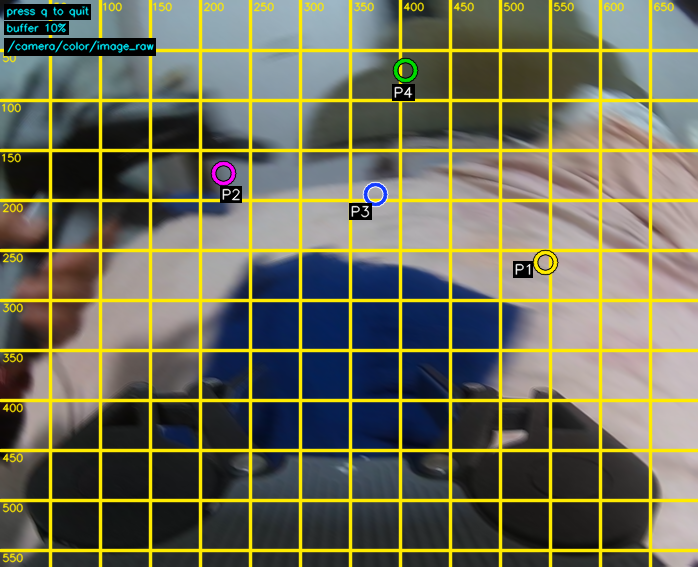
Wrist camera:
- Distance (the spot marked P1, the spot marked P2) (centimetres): 151
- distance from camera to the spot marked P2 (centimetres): 145
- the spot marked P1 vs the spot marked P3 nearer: spot marked P1
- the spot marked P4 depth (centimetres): 113
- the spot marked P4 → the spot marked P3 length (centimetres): 93
